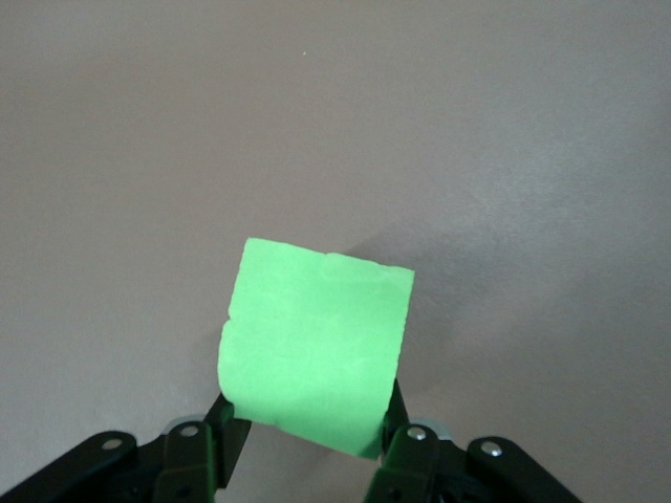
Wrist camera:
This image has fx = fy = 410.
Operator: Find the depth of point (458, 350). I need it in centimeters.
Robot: I'd say 21.6 centimeters.
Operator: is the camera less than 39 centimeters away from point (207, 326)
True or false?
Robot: True.
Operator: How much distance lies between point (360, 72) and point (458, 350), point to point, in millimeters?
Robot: Somewhere around 176 millimeters.
